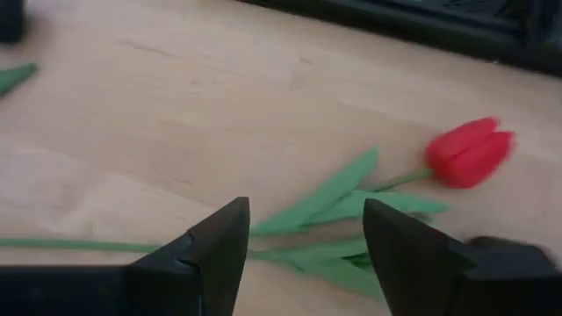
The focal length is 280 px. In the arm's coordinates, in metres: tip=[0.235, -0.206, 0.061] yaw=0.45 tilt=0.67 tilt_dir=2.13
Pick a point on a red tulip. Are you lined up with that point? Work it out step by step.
Red tulip: pixel (471, 151)
Where the gripper would land, going straight down: (310, 222)
Gap right in the picture: about 0.093 m
Gap up in the picture: about 0.037 m
Picture right, in the arm's axes = (cos(yaw), sin(yaw)) = (cos(0.45), sin(0.45)) = (0.900, 0.435)
Picture up, in the arm's axes = (-sin(yaw), cos(yaw)) = (-0.435, 0.900)
Move = gap right * picture right + gap up * picture up = 0.093 * (0.900, 0.435) + 0.037 * (-0.435, 0.900) = (0.068, 0.074) m
Target = tip + move = (0.235, -0.206) + (0.068, 0.074) = (0.303, -0.132) m
Distance to move = sqrt(0.068^2 + 0.074^2) = 0.100 m
Lined up (within 0.02 m)? 0.100 >= 0.02, so no
